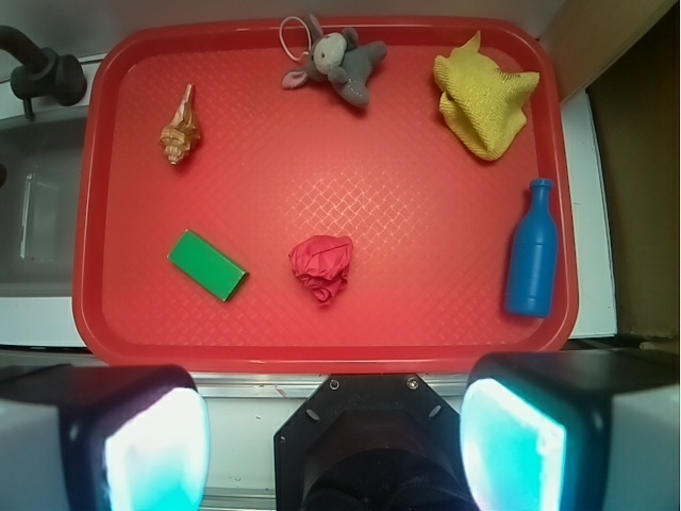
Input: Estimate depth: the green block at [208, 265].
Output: 28.8 centimetres.
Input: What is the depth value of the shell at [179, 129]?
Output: 28.4 centimetres.
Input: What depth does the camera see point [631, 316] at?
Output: 28.4 centimetres.
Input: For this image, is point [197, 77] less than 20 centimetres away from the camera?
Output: No.
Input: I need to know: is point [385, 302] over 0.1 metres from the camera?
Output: Yes.
